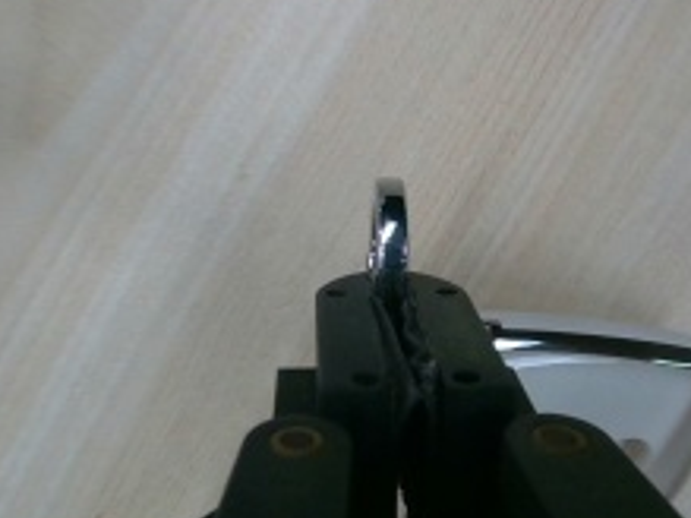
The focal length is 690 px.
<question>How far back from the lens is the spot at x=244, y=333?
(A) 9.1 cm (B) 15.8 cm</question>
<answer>(B) 15.8 cm</answer>
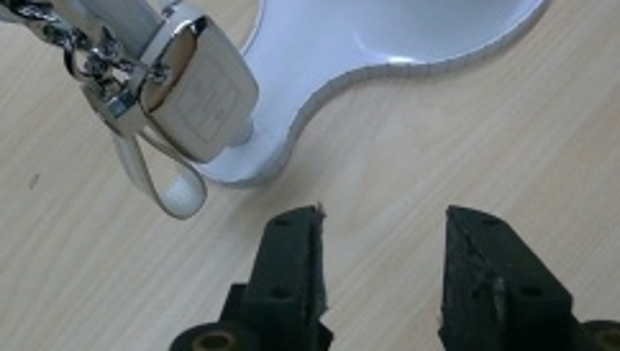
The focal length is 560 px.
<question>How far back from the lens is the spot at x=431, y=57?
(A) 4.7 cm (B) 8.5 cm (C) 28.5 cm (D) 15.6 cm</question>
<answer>(C) 28.5 cm</answer>
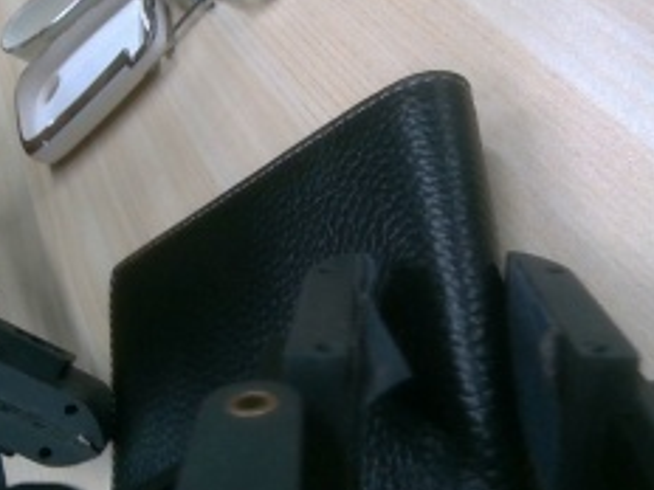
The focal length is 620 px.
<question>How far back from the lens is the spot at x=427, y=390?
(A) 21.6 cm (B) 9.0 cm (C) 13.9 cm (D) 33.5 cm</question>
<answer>(B) 9.0 cm</answer>
